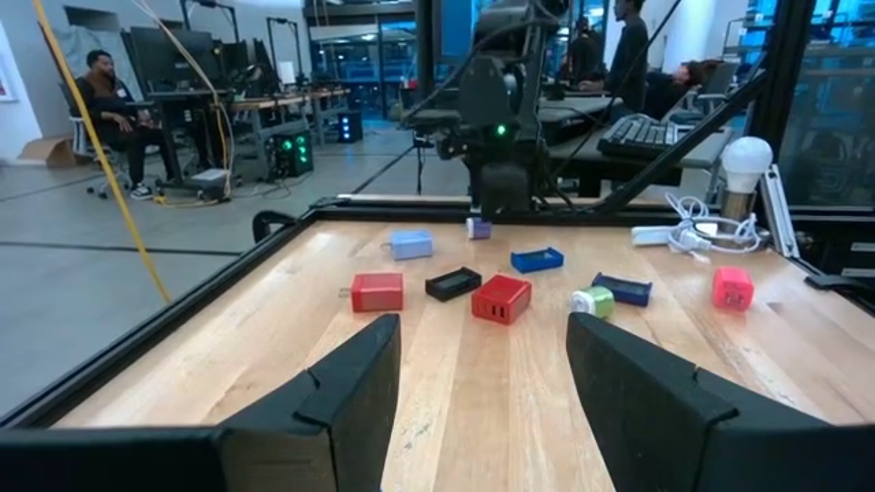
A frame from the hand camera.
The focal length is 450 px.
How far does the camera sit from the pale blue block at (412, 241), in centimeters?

The camera is 63.1 cm from the pale blue block at (412, 241).

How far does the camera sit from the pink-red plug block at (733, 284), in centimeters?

The camera is 46.9 cm from the pink-red plug block at (733, 284).

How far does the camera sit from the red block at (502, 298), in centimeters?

The camera is 46.2 cm from the red block at (502, 298).

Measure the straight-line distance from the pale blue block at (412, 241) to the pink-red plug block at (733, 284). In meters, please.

Approximately 0.392 m.

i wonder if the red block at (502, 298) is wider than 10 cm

no

